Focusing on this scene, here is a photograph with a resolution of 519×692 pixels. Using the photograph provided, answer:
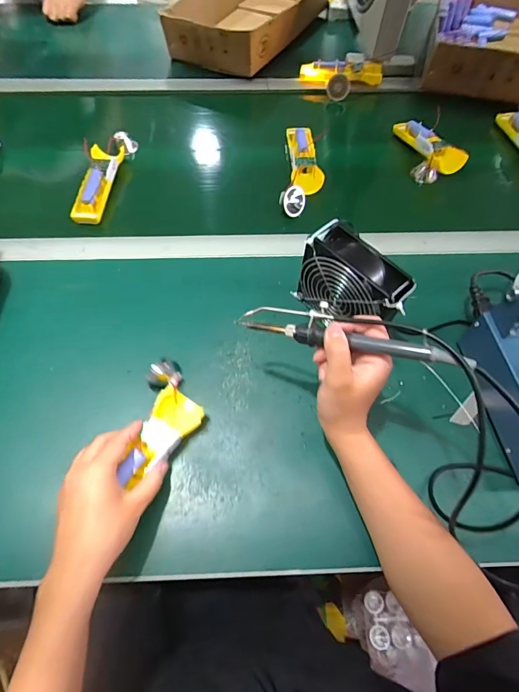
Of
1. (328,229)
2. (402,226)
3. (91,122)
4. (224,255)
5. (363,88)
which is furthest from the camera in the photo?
(91,122)

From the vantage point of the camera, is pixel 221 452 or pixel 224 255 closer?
pixel 221 452

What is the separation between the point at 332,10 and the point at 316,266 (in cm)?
84.2

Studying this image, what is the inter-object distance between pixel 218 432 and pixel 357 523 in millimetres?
173

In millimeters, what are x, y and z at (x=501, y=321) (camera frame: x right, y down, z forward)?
(261, -27, 399)

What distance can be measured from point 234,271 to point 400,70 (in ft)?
2.033

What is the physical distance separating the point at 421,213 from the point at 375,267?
569mm

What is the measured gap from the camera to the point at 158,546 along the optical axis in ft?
1.213

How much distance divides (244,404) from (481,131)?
2.389 feet

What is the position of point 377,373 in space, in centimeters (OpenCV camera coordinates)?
(10.4, 2.4, 32.6)

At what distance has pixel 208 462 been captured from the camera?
0.408 metres

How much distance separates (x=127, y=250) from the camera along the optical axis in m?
0.546

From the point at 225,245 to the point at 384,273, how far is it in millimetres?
235

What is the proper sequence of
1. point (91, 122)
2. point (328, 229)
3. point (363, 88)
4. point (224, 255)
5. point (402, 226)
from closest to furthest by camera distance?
point (328, 229) → point (224, 255) → point (363, 88) → point (402, 226) → point (91, 122)

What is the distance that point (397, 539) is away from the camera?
32.7 cm

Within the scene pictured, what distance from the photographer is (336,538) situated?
36.8cm

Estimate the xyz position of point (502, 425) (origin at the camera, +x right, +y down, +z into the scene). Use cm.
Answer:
(26.5, 8.6, 40.2)

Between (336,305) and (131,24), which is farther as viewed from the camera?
(131,24)

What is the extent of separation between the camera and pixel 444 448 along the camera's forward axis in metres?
0.414

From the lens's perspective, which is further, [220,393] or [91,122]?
[91,122]

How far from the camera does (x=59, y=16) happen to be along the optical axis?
2.803ft

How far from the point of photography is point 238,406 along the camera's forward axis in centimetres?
43.8

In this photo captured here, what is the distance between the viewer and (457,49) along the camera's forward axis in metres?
0.671
